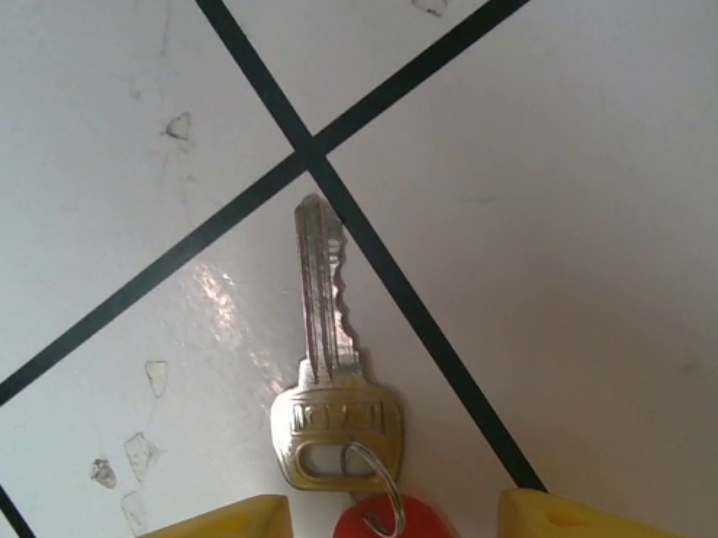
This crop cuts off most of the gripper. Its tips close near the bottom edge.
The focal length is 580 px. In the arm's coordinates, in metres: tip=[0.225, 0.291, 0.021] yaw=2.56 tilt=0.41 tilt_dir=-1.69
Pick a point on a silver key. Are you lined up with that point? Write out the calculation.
Silver key: pixel (328, 376)
Where the gripper would land: (403, 496)
Gap right in the picture: about -0.013 m
Gap up in the picture: about 0.021 m
Picture right, in the arm's axes = (cos(yaw), sin(yaw)) = (cos(2.56), sin(2.56)) = (-0.836, 0.549)
Picture up, in the arm's axes = (-sin(yaw), cos(yaw)) = (-0.549, -0.836)
Move = gap right * picture right + gap up * picture up = -0.013 * (-0.836, 0.549) + 0.021 * (-0.549, -0.836) = (-0.001, -0.025) m
Target = tip + move = (0.225, 0.291) + (-0.001, -0.025) = (0.224, 0.266) m
Length of the move = sqrt((-0.001)^2 + (-0.025)^2) = 0.025 m
Lined up (within 0.02 m)? 0.025 >= 0.02, so no
